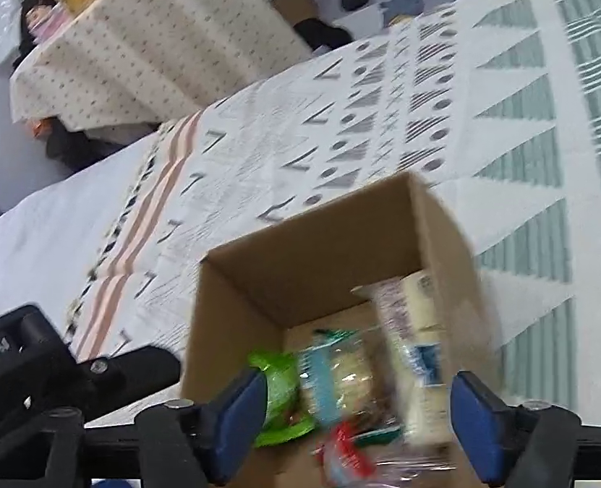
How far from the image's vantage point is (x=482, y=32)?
516mm

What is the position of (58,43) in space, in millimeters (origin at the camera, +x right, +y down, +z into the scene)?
(-426, -343, 825)

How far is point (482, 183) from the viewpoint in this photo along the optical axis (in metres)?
0.38

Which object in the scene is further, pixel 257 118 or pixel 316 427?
pixel 257 118

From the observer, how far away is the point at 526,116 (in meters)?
0.40

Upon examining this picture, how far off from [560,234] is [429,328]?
107 mm

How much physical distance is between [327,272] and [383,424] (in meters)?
0.10

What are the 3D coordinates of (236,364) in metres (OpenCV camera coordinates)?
(-0.040, 0.074, 0.327)

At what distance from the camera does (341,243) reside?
1.051ft

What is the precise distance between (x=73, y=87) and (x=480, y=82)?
728mm

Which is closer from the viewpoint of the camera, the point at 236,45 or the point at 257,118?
the point at 257,118

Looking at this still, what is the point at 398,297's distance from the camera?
311 mm

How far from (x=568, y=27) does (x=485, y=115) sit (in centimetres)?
13.6

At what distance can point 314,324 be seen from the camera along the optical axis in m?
0.38

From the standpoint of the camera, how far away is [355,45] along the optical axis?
0.66 metres

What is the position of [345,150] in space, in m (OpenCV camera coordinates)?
(0.044, -0.093, 0.530)

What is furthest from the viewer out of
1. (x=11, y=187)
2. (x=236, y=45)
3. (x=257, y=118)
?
(x=11, y=187)

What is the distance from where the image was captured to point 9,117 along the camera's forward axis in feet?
5.09

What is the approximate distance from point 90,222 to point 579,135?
2.337ft

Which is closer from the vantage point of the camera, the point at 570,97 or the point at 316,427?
the point at 316,427

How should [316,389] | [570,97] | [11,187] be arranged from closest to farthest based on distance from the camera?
[316,389], [570,97], [11,187]

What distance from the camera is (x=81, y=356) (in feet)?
1.92

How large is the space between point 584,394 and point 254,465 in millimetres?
190
